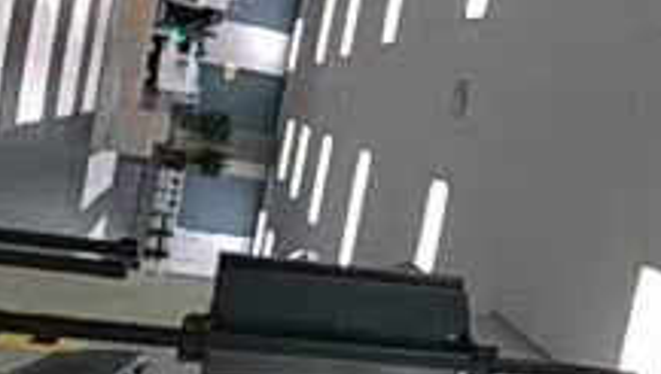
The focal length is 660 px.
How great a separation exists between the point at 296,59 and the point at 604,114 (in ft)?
29.37

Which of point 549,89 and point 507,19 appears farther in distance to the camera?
point 507,19

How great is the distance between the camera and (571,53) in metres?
3.10

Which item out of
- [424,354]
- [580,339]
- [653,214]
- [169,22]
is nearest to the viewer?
[424,354]

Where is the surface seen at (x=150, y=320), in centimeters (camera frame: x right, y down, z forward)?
(-64.1, 48.1, 246.7)

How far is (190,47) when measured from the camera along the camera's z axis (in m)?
9.69

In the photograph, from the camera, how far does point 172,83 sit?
9625mm

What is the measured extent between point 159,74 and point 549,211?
7.53 m

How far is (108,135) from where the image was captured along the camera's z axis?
6.91 metres

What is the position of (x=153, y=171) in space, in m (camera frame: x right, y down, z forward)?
(-2.866, -0.262, 11.122)

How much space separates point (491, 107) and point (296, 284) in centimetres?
250.1

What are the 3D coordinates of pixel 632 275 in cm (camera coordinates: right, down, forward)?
(115.6, 34.0, 244.0)

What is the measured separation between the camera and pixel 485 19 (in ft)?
13.80

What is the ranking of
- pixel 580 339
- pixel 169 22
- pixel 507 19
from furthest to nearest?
pixel 169 22 > pixel 507 19 > pixel 580 339

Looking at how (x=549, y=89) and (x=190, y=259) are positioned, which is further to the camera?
(x=190, y=259)

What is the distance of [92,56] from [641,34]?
4.61 meters

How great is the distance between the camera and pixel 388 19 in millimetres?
6711

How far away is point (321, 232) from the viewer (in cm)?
834.2

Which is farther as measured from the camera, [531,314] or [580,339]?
[531,314]

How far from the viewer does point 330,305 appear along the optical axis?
5.887 feet

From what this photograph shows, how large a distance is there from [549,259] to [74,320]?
2.16 meters

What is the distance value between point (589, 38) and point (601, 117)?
446mm

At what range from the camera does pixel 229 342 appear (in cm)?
165.7
